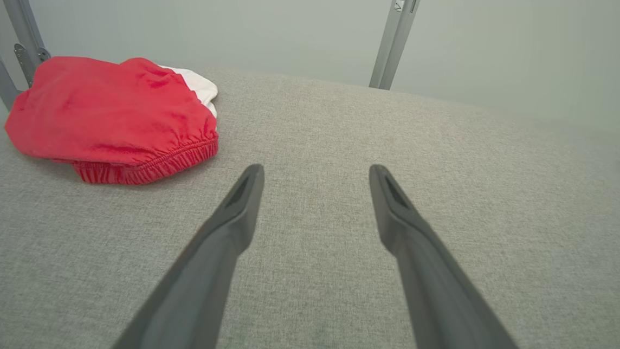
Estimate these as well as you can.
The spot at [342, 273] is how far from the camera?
18.7 cm
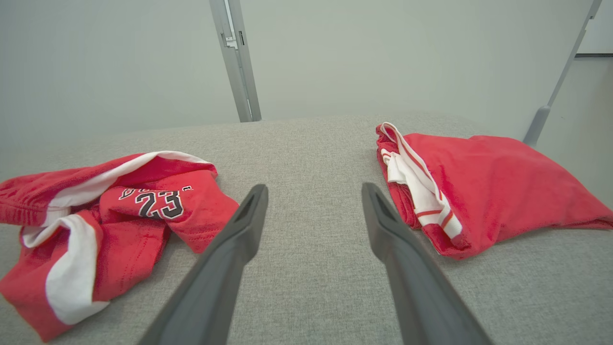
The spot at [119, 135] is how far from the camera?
45.2 cm
